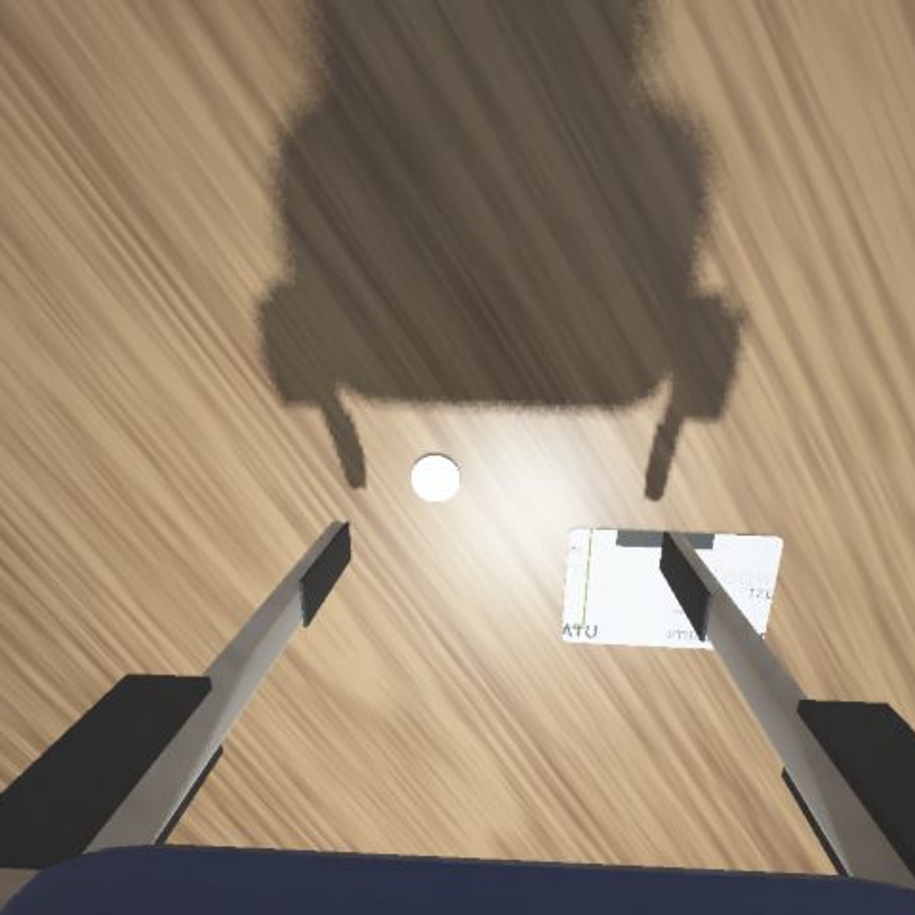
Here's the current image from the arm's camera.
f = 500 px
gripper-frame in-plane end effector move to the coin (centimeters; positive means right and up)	[-2.8, 1.4]
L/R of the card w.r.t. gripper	right
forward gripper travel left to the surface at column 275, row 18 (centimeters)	3.5
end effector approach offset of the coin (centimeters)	3.1
